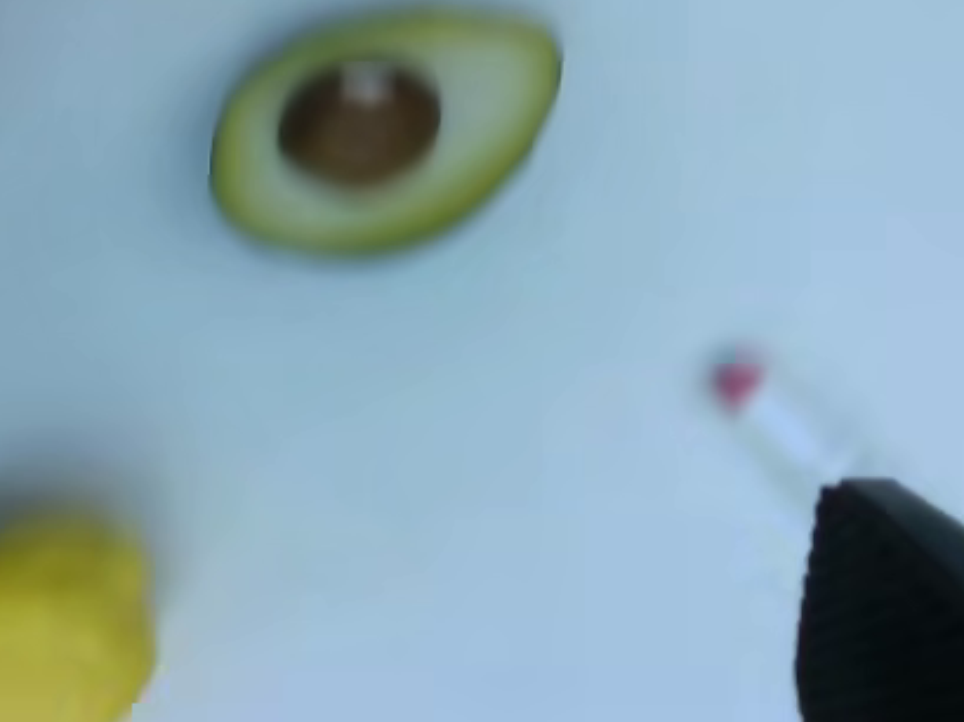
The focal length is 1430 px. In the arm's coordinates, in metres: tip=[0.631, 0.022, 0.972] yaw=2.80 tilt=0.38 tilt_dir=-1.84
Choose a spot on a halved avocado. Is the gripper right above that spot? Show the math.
Halved avocado: pixel (383, 130)
Where the gripper would land: (331, 270)
Gap right in the picture ≈ 0.012 m
Gap up in the picture ≈ 0.037 m
Picture right, in the arm's axes = (cos(yaw), sin(yaw)) = (cos(2.80), sin(2.80)) = (-0.942, 0.335)
Picture up, in the arm's axes = (-sin(yaw), cos(yaw)) = (-0.335, -0.942)
Move = gap right * picture right + gap up * picture up = 0.012 * (-0.942, 0.335) + 0.037 * (-0.335, -0.942) = (-0.024, -0.031) m
Target = tip + move = (0.631, 0.022) + (-0.024, -0.031) = (0.607, -0.009) m
Distance to move = sqrt((-0.024)^2 + (-0.031)^2) = 0.039 m
Lined up (within 0.02 m)? 0.039 >= 0.02, so no
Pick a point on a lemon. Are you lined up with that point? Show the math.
Lemon: pixel (12, 635)
Where the gripper would land: (331, 270)
Gap right in the picture ≈ -0.075 m
Gap up in the picture ≈ -0.080 m
Picture right, in the arm's axes = (cos(yaw), sin(yaw)) = (cos(2.80), sin(2.80)) = (-0.942, 0.335)
Picture up, in the arm's axes = (-sin(yaw), cos(yaw)) = (-0.335, -0.942)
Move = gap right * picture right + gap up * picture up = -0.075 * (-0.942, 0.335) + (-0.080) * (-0.335, -0.942) = (0.097, 0.050) m
Target = tip + move = (0.631, 0.022) + (0.097, 0.050) = (0.728, 0.072) m
Distance to move = sqrt(0.097^2 + 0.050^2) = 0.109 m
Lined up (within 0.02 m)? 0.109 >= 0.02, so no
